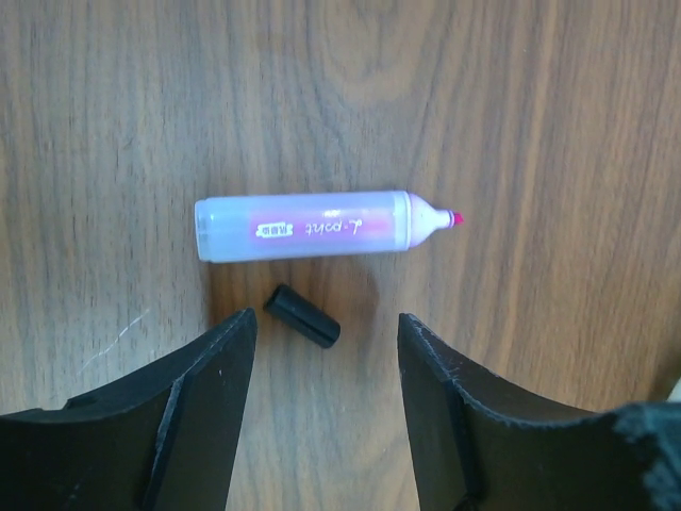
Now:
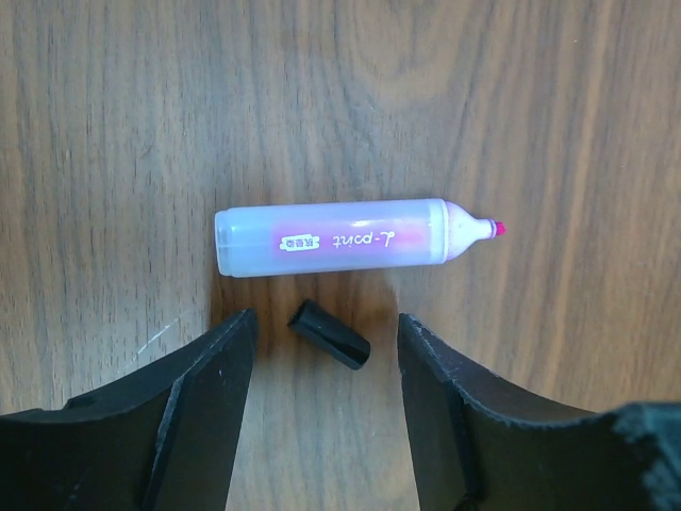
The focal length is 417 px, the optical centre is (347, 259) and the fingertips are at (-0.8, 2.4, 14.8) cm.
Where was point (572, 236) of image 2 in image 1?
[523, 226]
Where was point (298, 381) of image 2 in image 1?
[273, 360]
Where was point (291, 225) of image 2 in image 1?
[266, 213]
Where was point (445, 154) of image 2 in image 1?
[408, 150]
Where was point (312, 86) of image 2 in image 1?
[286, 85]
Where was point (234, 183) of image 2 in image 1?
[212, 174]
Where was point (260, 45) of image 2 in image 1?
[237, 45]
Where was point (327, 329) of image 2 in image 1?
[300, 311]
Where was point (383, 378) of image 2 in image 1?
[353, 356]
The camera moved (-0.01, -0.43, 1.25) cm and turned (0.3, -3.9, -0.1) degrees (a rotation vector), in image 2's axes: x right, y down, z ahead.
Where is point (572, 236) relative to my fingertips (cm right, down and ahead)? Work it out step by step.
In image 1: (523, 226)
Lens distortion: small
With the camera's turn undone = (523, 226) rotated by (-0.3, 3.9, 0.1) degrees = (557, 228)
Parallax in x = 557 - 572 = -15 px
Pixels from centre = 557 - 347 = 210 px
Depth = (focal length * move right - pixels from centre * move ahead) / parallax = (417 * (-0.01) - 210 * 1.25) / (-15) = (-4.17 - 262.5) / (-15) = -266.67 / (-15) = 17.8 cm
Right of the camera: about 9.8 cm
Down from the camera: about -1.0 cm
From the fingertips = (right, down, depth) - fingertips = (9.8, -1.0, 17.8) - (-0.8, 2.4, 14.8) = (10.6, -3.4, 3.0) cm
Between the fingers? no
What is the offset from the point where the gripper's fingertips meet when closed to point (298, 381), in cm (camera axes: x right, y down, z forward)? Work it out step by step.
In image 1: (273, 360)
Lens distortion: small
With the camera's turn undone = (273, 360) rotated by (-0.3, 3.9, 0.1) degrees = (302, 361)
Parallax in y = 361 - 381 = -20 px
Pixels from centre = 361 - 259 = 102 px
Depth = (focal length * move down - pixels from centre * move ahead) / parallax = (417 * (-0.43) - 102 * 1.25) / (-20) = (-179.31 - 127.5) / (-20) = -306.81 / (-20) = 15.3 cm
Right of the camera = (x - centre x) * depth / focal length = (298 - 347) * 15.3 / 417 = -1.8 cm
Down from the camera = (y - centre y) * depth / focal length = (381 - 259) * 15.3 / 417 = 4.5 cm
From the fingertips = (right, down, depth) - fingertips = (-1.8, 4.5, 15.3) - (-0.8, 2.4, 14.8) = (-1.0, 2.1, 0.5) cm
Between the fingers? maybe
